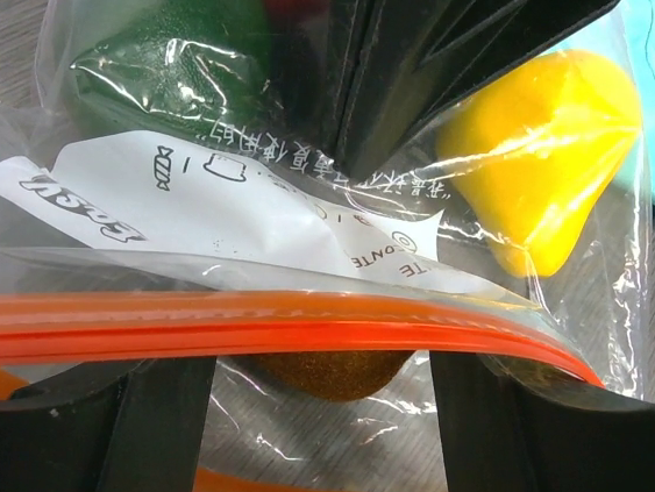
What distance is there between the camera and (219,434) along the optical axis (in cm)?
14.9

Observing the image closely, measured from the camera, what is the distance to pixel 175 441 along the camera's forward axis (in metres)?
0.103

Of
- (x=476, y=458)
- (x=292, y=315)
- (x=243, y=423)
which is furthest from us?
(x=243, y=423)

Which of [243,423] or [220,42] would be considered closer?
[220,42]

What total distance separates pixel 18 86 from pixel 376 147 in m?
0.141

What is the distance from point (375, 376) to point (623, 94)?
14.2 cm

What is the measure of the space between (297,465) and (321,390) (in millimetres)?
40

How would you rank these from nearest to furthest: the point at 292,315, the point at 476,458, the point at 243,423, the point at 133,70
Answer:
the point at 292,315 < the point at 476,458 < the point at 133,70 < the point at 243,423

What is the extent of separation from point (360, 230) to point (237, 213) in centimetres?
3.8

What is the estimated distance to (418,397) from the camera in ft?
0.572

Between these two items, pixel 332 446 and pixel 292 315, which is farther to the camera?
pixel 332 446

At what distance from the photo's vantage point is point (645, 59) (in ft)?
0.937

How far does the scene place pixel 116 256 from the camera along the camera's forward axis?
9.5 centimetres

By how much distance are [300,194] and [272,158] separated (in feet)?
0.046

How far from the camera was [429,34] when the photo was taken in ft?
0.291

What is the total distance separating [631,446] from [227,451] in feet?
0.420

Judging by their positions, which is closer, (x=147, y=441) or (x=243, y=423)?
(x=147, y=441)

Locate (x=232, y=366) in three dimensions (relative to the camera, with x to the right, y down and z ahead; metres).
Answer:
(-0.033, 0.042, 0.158)

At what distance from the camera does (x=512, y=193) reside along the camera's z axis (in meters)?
0.168

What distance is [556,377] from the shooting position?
0.085 meters

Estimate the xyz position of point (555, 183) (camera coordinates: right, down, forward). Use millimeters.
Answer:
(83, -23, 166)

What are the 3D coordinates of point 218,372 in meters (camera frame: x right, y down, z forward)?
(-0.038, 0.044, 0.155)

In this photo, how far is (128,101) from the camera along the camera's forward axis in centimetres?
11.4
